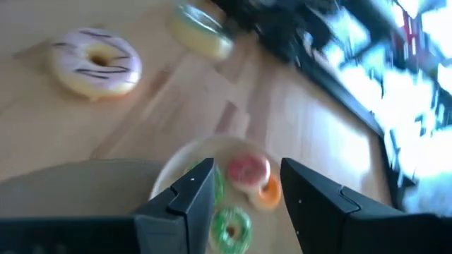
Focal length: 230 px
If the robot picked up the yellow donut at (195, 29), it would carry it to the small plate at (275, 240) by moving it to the right in the frame.
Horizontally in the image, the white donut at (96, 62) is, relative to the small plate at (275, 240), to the left.
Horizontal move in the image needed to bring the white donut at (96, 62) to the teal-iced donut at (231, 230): right.
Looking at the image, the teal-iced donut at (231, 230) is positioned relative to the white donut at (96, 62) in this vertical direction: down.
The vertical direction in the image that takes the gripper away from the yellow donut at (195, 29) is down.
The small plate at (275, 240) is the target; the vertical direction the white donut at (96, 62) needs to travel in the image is down.
